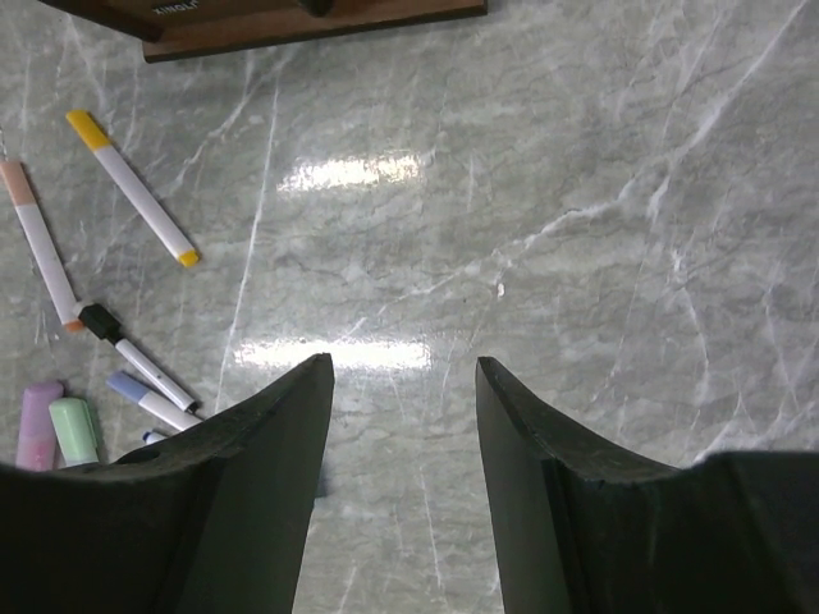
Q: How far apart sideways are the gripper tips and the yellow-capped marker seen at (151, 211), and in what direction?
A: left 16.6 cm
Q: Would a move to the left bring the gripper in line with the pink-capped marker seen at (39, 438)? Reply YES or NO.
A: YES
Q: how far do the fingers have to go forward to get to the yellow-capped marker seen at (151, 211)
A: 16.6 cm
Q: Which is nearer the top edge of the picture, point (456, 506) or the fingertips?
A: the fingertips
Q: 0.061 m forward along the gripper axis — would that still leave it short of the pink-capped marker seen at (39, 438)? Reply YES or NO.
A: YES
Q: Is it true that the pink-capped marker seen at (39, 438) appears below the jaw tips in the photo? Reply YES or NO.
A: YES
